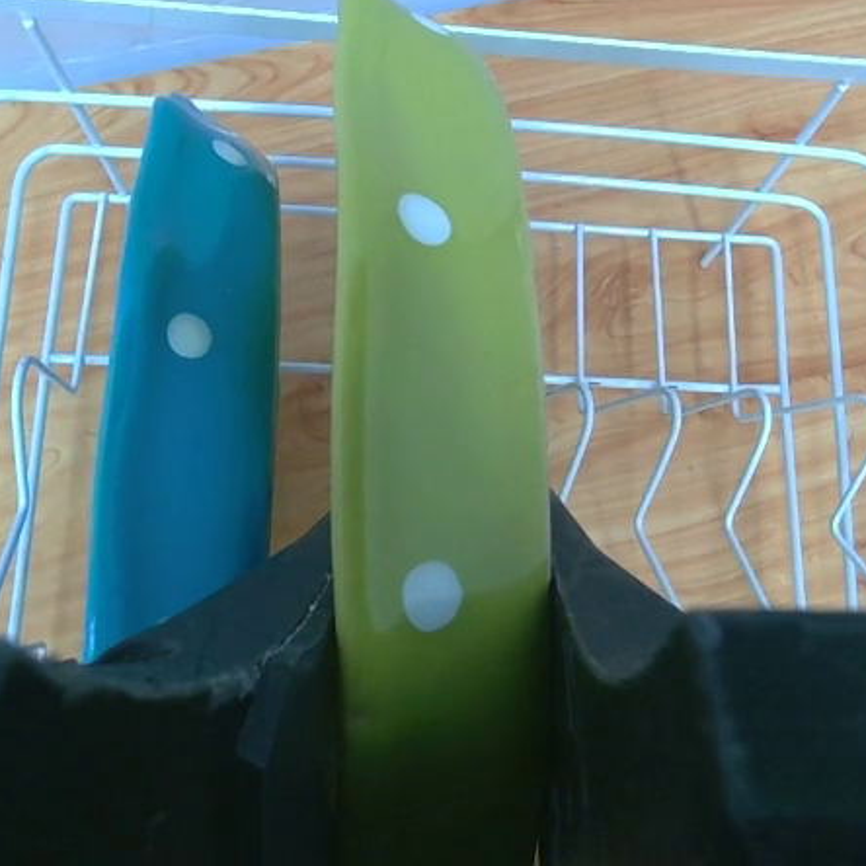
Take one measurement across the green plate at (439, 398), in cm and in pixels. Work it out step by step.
Physical span ≈ 2.4 cm
Edge pixels: (334, 423), (543, 419)
Span in pixels = sqrt((543 - 334)^2 + (423 - 419)^2) = 209 px
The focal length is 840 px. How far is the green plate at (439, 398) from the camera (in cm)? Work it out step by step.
Distance = focal length * physical span / span in pixels = 840 * 2.4 / 209 = 9.6 cm
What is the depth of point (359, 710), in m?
0.084
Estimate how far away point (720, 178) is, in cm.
36.4
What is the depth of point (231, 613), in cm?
8.5
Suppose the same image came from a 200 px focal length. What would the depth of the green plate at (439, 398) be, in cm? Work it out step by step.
Distance = focal length * physical span / span in pixels = 200 * 2.4 / 209 = 2.3 cm
